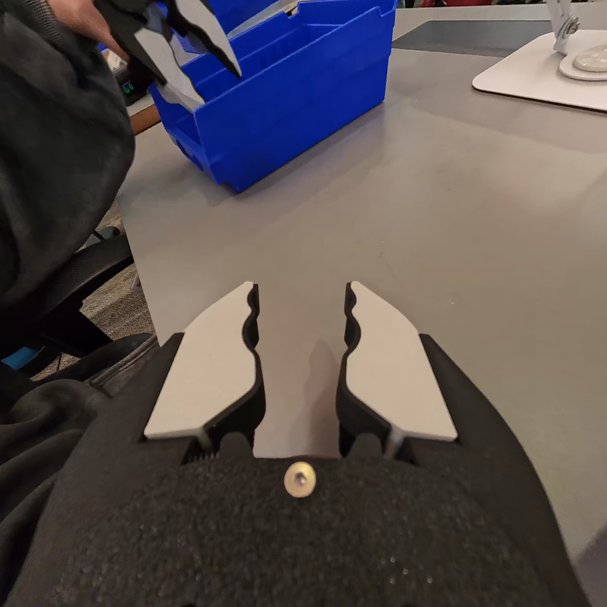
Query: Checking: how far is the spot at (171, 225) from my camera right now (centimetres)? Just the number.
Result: 34
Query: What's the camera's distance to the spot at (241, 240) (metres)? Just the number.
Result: 0.29
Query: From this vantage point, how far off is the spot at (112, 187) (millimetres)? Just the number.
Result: 376
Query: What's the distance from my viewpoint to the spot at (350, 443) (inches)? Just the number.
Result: 6
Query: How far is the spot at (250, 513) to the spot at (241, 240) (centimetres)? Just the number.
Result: 28
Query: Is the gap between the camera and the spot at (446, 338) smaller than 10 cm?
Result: no
